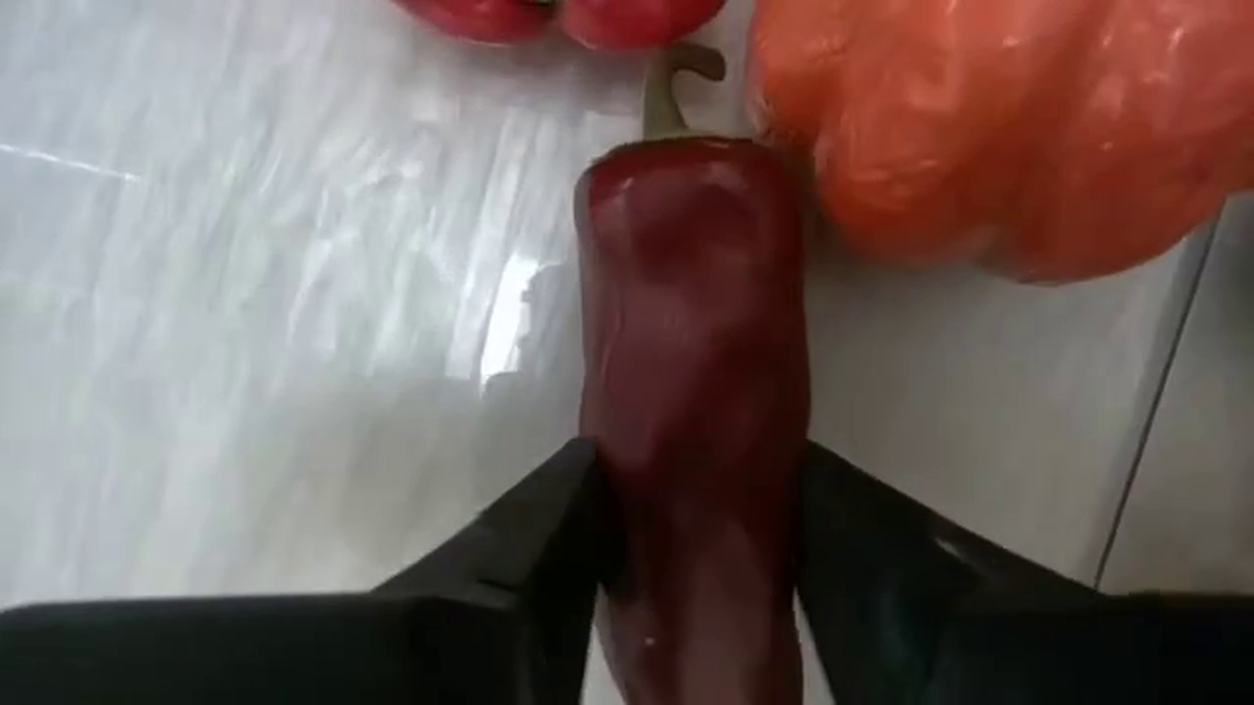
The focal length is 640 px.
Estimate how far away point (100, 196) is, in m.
0.116
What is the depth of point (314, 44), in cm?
11.6
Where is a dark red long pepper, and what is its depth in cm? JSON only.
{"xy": [698, 373], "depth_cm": 8.7}
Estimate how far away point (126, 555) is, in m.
0.123
